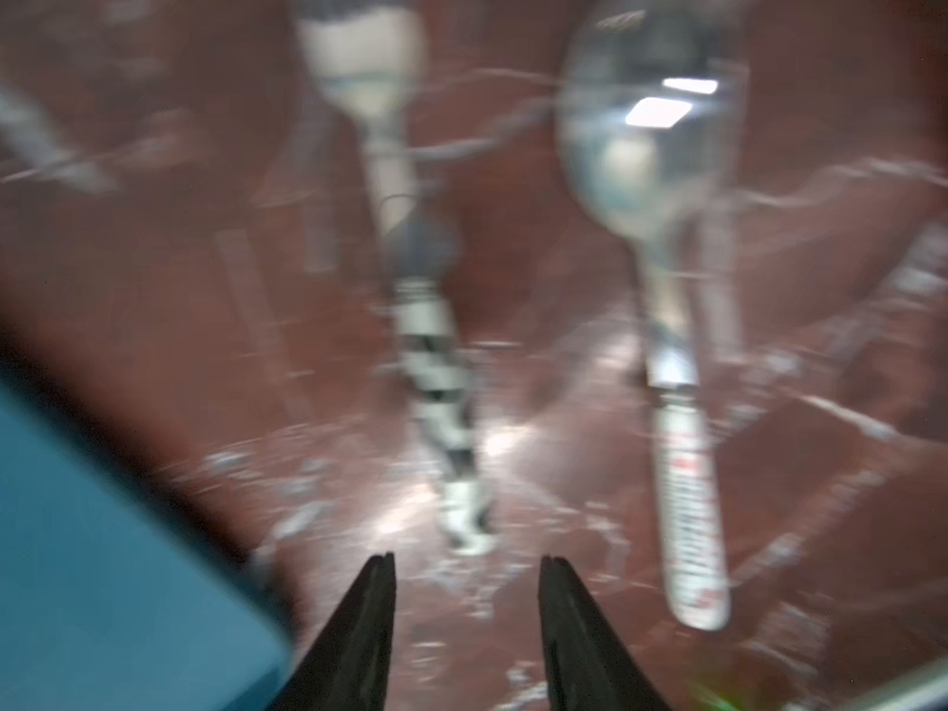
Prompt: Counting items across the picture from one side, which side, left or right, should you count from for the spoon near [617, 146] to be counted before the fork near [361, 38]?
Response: right

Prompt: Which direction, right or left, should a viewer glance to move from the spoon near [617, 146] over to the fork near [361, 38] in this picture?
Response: left

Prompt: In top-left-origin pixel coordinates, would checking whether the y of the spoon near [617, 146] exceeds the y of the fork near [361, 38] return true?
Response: yes

